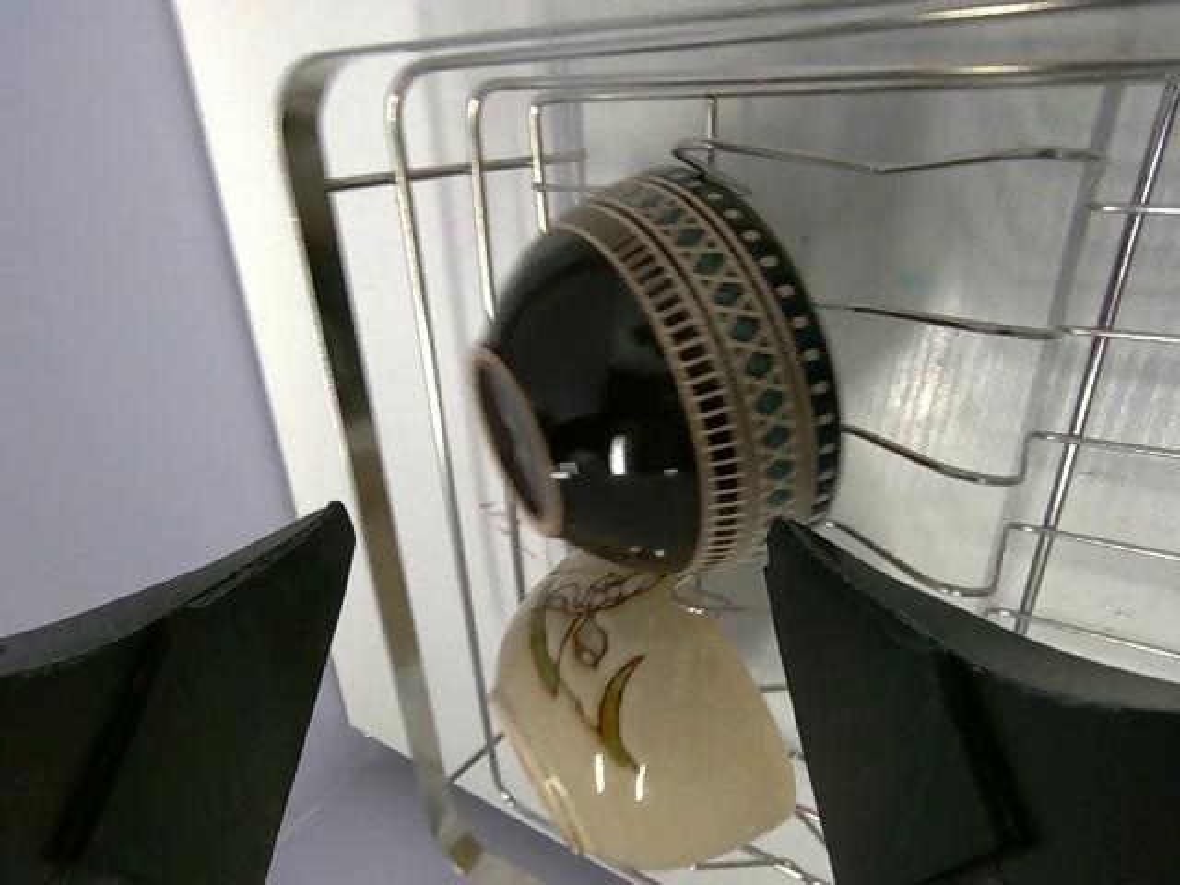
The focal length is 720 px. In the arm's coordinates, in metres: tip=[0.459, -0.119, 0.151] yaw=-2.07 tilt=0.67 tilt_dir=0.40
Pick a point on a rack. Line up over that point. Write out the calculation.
Rack: pixel (1116, 188)
Where the gripper would land: (609, 490)
Gap right in the picture ≈ 0.082 m
Gap up in the picture ≈ 0.060 m
Picture right, in the arm's axes = (cos(yaw), sin(yaw)) = (cos(-2.07), sin(-2.07)) = (-0.479, -0.878)
Picture up, in the arm's axes = (-sin(yaw), cos(yaw)) = (0.878, -0.479)
Move = gap right × picture right + gap up × picture up = 0.082 × (-0.479, -0.878) + 0.060 × (0.878, -0.479) = (0.013, -0.101) m
Target = tip + move = (0.459, -0.119) + (0.013, -0.101) = (0.472, -0.220) m
Distance to move = √(0.013² + (-0.101)²) = 0.102 m
Lined up already (within 0.02 m)? 0.102 ≥ 0.02, so no
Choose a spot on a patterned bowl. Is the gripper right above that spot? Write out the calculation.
Patterned bowl: pixel (657, 382)
Where the gripper would land: (609, 490)
Gap right in the picture ≈ 0.008 m
Gap up in the picture ≈ 0.027 m
Picture right, in the arm's axes = (cos(yaw), sin(yaw)) = (cos(-2.07), sin(-2.07)) = (-0.479, -0.878)
Picture up, in the arm's axes = (-sin(yaw), cos(yaw)) = (0.878, -0.479)
Move = gap right × picture right + gap up × picture up = 0.008 × (-0.479, -0.878) + 0.027 × (0.878, -0.479) = (0.020, -0.020) m
Target = tip + move = (0.459, -0.119) + (0.020, -0.020) = (0.479, -0.139) m
Distance to move = √(0.020² + (-0.020)²) = 0.028 m
Lined up (within 0.02 m)? 0.028 ≥ 0.02, so no
